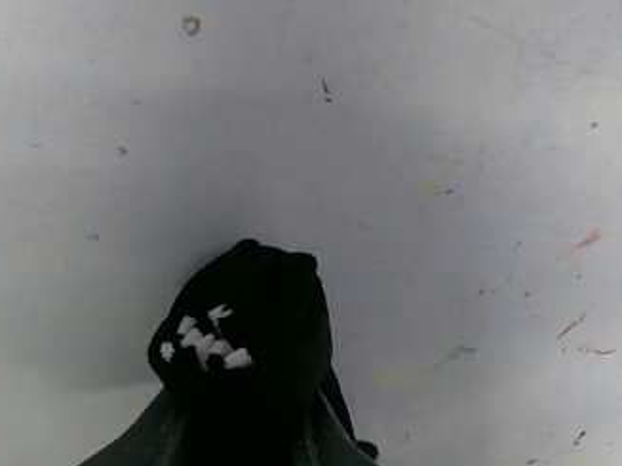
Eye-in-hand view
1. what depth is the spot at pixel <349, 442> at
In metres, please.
0.105 metres
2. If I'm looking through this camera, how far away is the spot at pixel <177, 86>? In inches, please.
4.7 inches
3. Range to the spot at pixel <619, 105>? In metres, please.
0.152 metres
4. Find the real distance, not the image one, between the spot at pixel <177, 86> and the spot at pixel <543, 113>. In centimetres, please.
7.1 centimetres
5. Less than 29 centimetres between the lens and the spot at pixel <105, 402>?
yes
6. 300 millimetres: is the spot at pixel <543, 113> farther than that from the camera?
no
